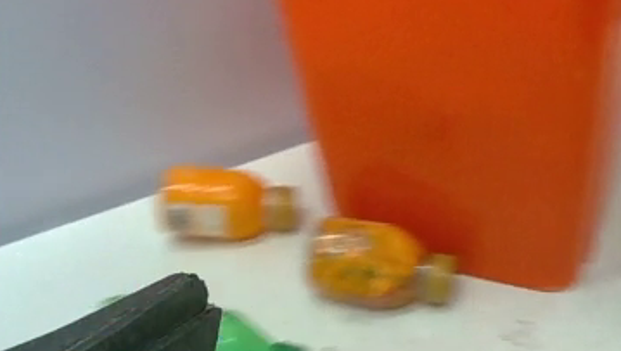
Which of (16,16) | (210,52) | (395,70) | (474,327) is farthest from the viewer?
(210,52)

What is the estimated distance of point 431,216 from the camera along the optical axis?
60.3 centimetres

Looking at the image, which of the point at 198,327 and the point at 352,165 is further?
the point at 352,165

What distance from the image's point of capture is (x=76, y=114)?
0.740 metres

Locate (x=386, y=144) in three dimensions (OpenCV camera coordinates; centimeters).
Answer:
(6.0, -2.4, 57.8)

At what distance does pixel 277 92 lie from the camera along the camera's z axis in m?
0.802

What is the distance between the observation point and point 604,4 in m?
0.432

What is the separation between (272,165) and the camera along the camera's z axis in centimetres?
80.3

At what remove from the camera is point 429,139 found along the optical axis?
0.552 m

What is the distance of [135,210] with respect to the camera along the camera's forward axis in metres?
0.775

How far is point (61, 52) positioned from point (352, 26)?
0.302 meters

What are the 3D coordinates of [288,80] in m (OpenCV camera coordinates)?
(-0.019, -0.098, 0.798)

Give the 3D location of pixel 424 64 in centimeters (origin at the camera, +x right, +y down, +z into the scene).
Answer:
(7.9, -7.6, 51.1)

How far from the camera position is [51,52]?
2.304ft

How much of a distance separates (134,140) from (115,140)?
0.017 m

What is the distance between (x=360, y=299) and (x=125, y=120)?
0.301m

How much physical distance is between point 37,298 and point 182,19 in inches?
10.94

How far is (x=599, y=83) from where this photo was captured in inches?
18.51

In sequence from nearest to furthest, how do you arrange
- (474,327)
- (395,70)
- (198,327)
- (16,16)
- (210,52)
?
(198,327), (395,70), (474,327), (16,16), (210,52)

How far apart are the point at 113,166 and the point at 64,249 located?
0.092m

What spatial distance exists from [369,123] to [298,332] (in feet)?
0.587

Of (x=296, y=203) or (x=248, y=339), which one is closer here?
(x=248, y=339)

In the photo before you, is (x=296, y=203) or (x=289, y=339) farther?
(x=296, y=203)
